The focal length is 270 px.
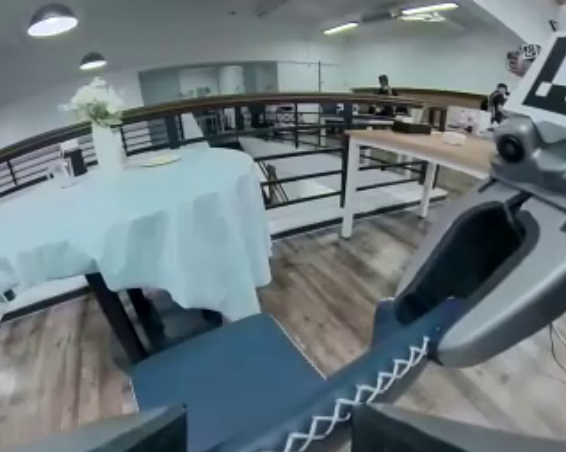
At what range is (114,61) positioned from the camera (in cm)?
496.0

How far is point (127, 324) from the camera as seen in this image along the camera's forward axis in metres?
0.865

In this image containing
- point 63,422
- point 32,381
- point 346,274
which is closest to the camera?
point 63,422

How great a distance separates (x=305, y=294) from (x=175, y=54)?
6328mm

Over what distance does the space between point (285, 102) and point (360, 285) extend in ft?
4.146

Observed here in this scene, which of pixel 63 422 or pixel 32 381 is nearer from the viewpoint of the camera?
pixel 63 422

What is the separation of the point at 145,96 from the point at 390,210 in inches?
231.90

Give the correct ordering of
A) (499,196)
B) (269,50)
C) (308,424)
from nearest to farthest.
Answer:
1. (308,424)
2. (499,196)
3. (269,50)

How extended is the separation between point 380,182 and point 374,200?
0.247 metres

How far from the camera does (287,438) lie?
0.076 metres

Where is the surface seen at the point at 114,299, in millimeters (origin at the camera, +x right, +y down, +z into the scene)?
(-582, 237, 810)

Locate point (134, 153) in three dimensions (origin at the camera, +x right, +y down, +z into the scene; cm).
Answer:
(-85.4, -44.7, 146.8)

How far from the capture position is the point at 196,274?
0.633 meters

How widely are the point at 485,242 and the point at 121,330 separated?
1.071 m

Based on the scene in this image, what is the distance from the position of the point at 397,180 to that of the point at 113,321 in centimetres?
269.1

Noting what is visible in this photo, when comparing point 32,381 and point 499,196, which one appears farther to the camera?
point 32,381

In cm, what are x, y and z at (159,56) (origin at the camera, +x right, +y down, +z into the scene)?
(-261.6, -382.6, 531.9)

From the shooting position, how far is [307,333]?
3.840ft

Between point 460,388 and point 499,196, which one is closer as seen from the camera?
point 499,196

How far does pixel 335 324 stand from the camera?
1.218 meters

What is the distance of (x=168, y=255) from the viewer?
22.44 inches

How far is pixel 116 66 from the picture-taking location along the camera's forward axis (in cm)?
502.1

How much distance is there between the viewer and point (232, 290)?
77.8 cm
